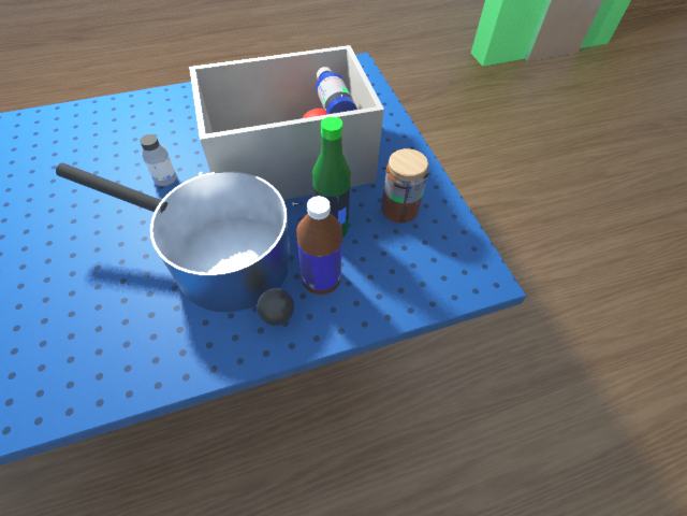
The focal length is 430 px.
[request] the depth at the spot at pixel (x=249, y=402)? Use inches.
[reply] 49.5 inches
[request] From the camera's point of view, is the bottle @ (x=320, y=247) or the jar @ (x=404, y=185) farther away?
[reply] the jar
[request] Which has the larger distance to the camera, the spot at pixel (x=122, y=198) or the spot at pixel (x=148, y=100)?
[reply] the spot at pixel (x=148, y=100)
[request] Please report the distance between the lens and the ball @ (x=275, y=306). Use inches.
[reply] 25.1 inches
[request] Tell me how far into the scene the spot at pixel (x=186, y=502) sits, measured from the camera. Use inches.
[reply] 43.7 inches
